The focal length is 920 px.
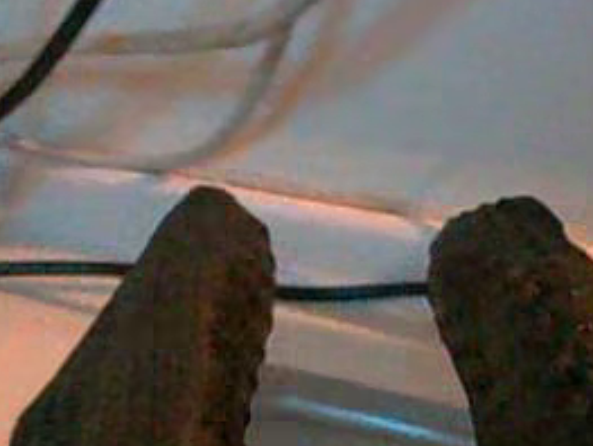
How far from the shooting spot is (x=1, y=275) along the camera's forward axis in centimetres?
35.4

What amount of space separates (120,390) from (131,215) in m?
0.302

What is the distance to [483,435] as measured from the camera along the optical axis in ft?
0.298

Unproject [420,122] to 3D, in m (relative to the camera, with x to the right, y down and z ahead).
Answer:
(0.044, -0.036, 0.321)

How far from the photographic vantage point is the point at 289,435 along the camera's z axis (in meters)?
0.279

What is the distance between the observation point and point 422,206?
0.338 metres

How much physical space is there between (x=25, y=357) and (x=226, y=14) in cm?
13.7

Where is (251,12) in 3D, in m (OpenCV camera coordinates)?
(-0.016, -0.074, 0.314)

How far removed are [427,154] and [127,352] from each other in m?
0.263

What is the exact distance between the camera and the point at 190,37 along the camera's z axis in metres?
0.324

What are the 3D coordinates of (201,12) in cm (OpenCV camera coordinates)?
(-3.4, -7.6, 32.2)

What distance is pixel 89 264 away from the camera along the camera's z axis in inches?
14.04

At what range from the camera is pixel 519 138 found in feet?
1.021

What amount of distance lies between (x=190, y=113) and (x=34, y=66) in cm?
8.0

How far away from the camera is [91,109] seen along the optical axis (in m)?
0.363

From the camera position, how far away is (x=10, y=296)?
0.345 meters

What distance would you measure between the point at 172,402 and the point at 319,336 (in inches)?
10.30
